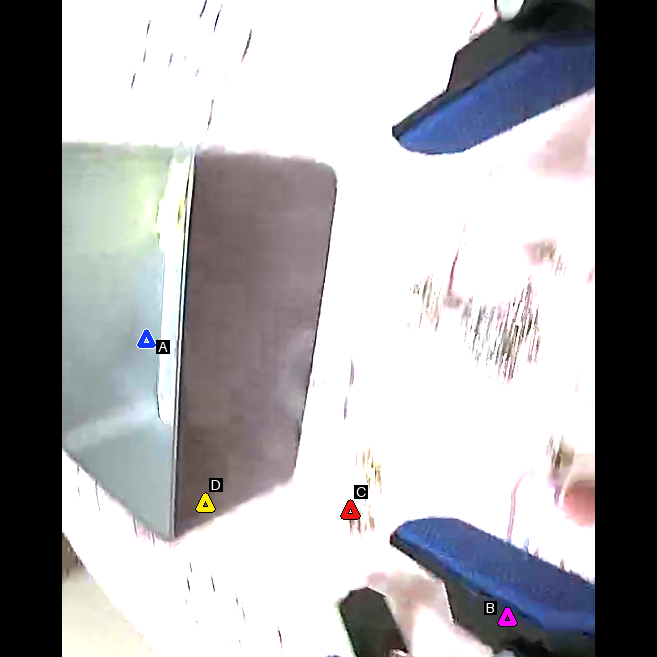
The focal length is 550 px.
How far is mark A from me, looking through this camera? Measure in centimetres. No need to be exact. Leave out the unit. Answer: 26
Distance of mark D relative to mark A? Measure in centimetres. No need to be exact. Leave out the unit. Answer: 10
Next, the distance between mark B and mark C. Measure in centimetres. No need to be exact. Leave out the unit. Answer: 15
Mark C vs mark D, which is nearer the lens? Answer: mark D
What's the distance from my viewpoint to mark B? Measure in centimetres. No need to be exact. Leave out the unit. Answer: 8
